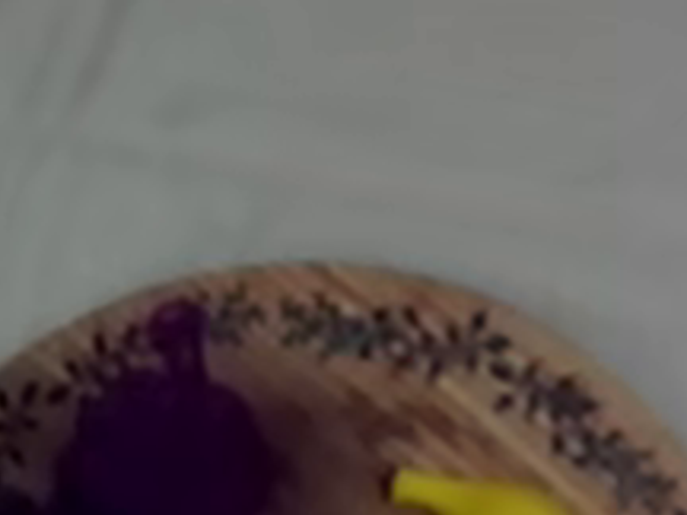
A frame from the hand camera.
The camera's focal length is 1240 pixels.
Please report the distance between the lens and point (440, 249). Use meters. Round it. 0.43 m
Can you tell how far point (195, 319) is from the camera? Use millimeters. 406 mm
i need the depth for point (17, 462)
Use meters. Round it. 0.39 m
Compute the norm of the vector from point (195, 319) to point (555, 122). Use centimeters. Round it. 15 cm
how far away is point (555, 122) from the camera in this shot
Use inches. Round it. 18 in
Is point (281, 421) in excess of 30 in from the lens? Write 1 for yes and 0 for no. 0
